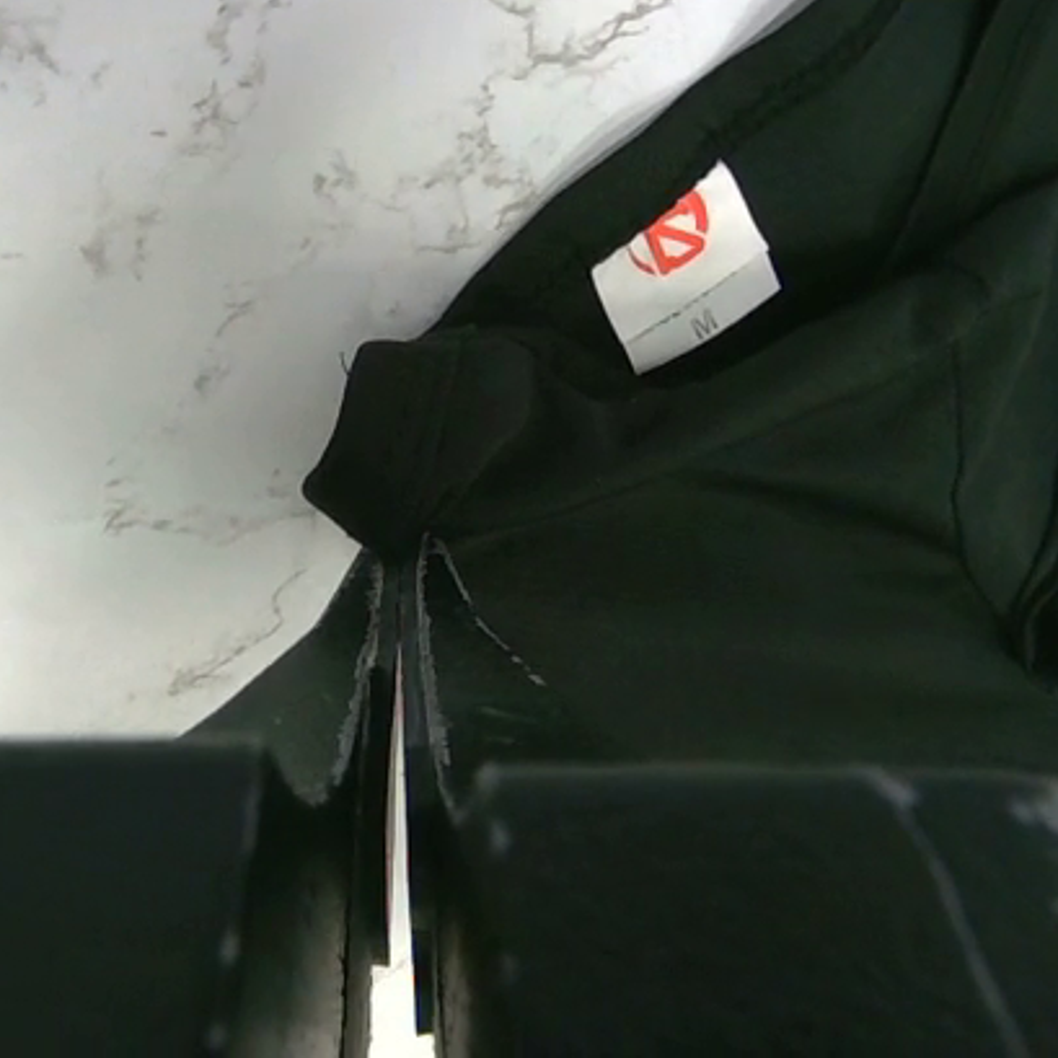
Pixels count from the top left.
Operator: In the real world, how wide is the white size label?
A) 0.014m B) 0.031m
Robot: B
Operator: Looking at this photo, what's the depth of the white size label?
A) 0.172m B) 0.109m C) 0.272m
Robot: A
